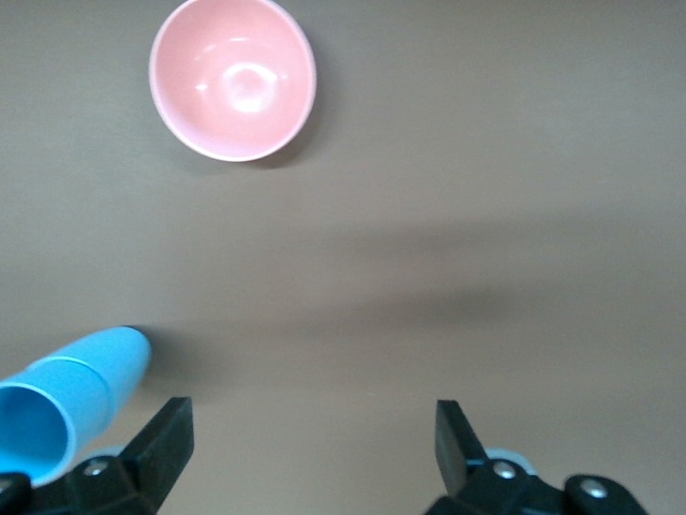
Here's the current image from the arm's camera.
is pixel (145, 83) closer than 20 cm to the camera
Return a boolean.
False
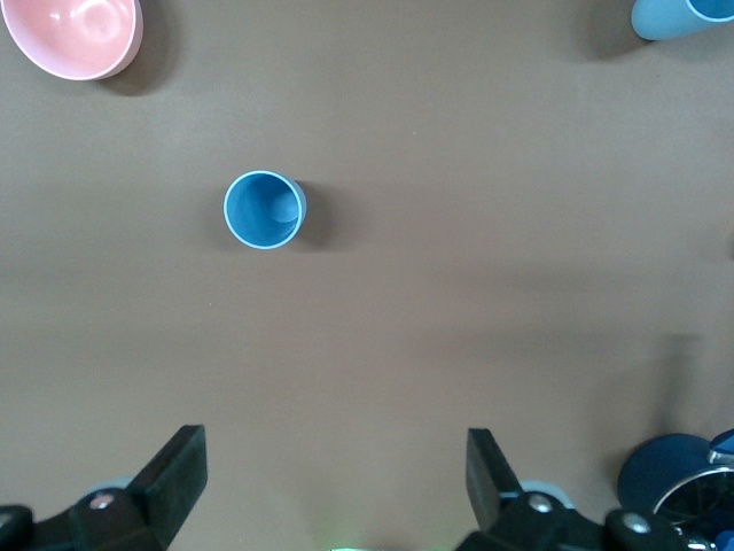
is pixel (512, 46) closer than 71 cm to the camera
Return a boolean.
True
